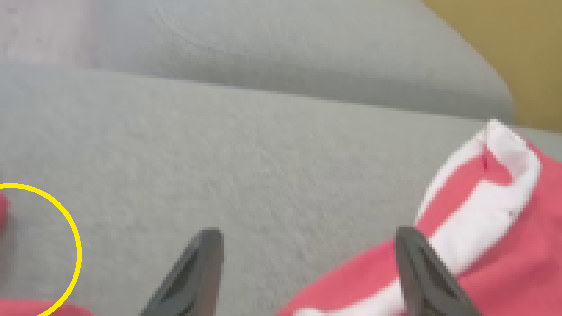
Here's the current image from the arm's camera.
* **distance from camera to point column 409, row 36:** 60.7 centimetres
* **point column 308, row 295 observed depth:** 14.4 centimetres
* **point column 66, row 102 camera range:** 23.9 centimetres
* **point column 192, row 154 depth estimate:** 22.8 centimetres
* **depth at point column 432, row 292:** 7.9 centimetres
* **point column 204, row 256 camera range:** 9.4 centimetres
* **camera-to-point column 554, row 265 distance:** 19.7 centimetres
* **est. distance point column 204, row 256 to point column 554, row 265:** 18.5 centimetres
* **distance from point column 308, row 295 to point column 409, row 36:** 53.7 centimetres
